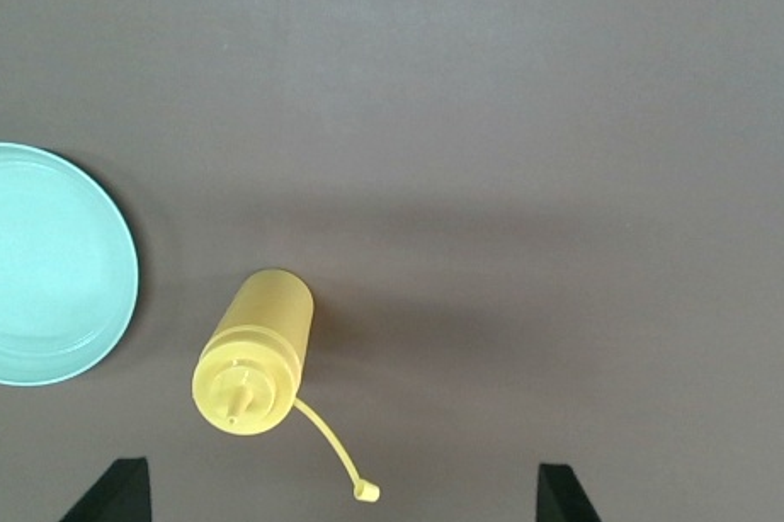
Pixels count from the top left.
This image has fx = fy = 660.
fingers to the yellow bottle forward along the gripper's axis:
21.2 cm
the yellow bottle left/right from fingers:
left 7.1 cm
